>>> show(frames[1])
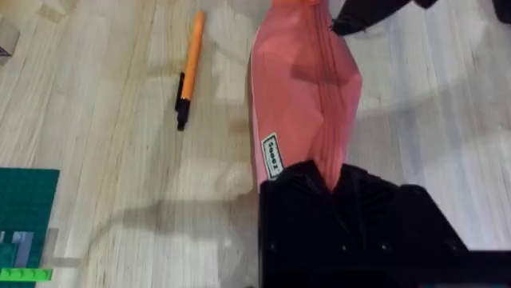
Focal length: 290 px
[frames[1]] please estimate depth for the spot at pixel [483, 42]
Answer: approx. 14.1 in
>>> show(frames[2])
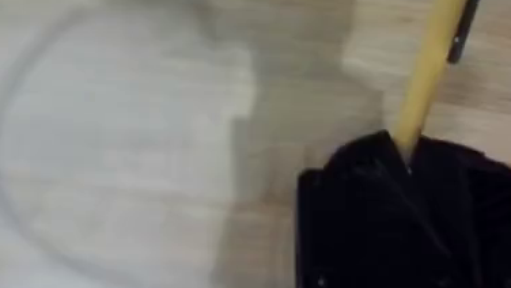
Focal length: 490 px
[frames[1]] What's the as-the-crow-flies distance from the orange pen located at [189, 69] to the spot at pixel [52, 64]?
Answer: approx. 5.6 in
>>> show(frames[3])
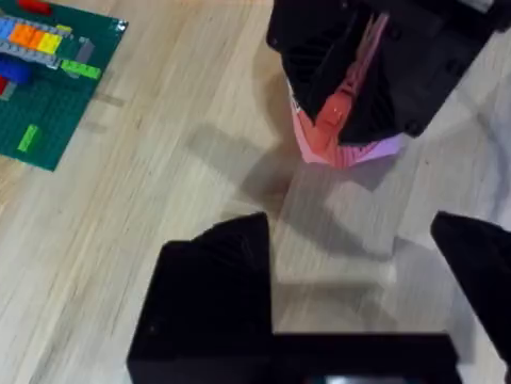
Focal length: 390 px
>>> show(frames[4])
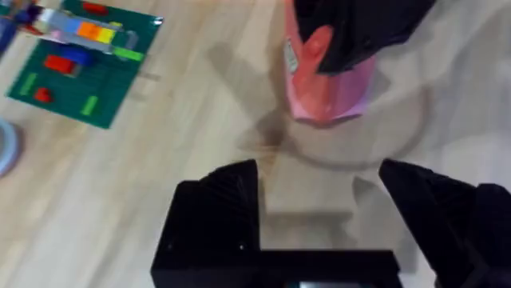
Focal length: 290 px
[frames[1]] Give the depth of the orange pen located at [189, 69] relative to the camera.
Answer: approx. 12.0 in
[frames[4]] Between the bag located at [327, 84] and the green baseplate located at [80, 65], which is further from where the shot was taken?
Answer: the green baseplate
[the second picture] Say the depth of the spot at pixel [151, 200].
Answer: approx. 13.9 in
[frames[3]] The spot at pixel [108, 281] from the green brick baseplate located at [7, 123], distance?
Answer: approx. 7.1 in
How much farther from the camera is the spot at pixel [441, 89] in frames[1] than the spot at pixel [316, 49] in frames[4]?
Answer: 5.0 in
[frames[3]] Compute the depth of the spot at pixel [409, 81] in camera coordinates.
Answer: approx. 7.0 in
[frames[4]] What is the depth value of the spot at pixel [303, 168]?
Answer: approx. 11.9 in
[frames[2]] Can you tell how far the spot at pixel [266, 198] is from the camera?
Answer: approx. 14.2 in
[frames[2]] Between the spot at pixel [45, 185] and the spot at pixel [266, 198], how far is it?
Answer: approx. 5.9 in
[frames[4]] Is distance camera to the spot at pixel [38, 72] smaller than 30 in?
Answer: yes
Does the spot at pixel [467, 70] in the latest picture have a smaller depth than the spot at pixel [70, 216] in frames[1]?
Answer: no
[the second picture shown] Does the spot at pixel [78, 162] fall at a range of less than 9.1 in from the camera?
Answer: no
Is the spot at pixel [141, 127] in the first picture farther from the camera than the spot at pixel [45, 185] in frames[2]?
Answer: no
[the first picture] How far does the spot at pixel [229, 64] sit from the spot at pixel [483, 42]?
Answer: approx. 12.4 in
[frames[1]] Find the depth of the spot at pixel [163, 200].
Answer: approx. 10.7 in
